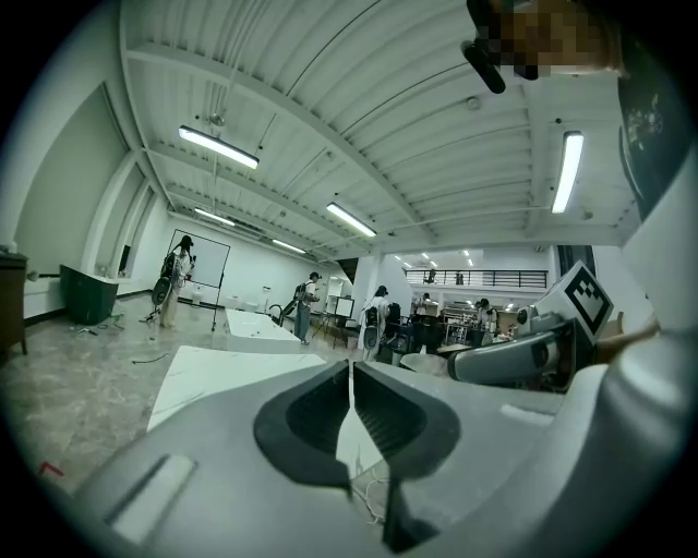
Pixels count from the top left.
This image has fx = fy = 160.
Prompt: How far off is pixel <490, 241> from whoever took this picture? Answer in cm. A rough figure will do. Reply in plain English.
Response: Pixel <490, 241> sits 255 cm from the camera.

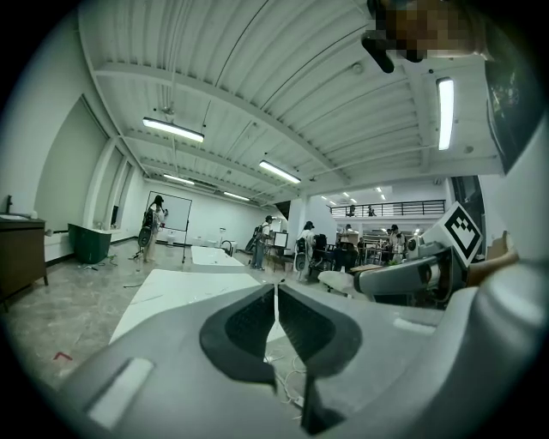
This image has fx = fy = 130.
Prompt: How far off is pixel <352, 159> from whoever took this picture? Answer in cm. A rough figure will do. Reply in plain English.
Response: Pixel <352, 159> sits 245 cm from the camera.

